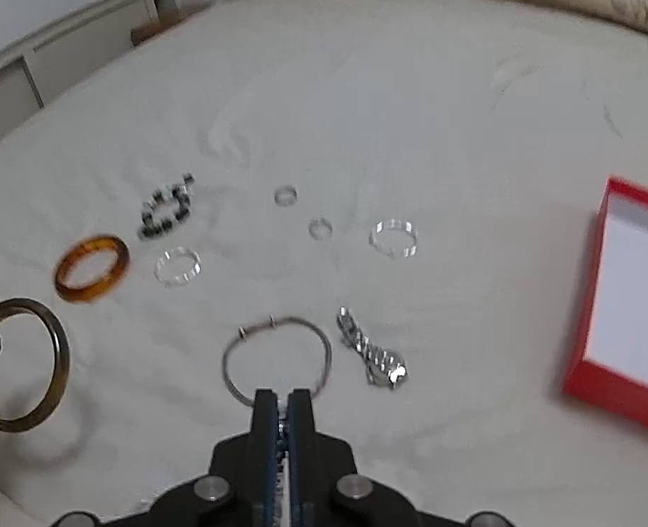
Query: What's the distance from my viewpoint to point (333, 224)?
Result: 35.8 centimetres.
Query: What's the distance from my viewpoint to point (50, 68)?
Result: 130.2 centimetres.
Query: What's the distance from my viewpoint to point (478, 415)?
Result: 22.7 centimetres.
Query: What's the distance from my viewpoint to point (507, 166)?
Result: 40.1 centimetres.
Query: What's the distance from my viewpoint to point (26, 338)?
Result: 29.8 centimetres.
